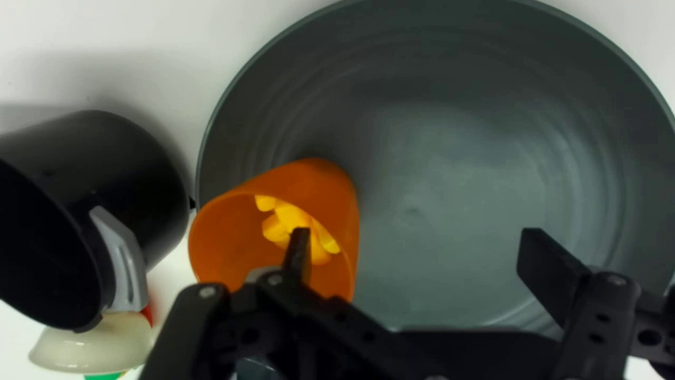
| the black pot at (128, 158) z-depth | 21.8 cm. |
| distance from the black pot at (128, 158) to the plate at (459, 174) | 18.7 cm. |
| real distance the point at (426, 81) to the orange cup at (329, 197) | 7.8 cm. |
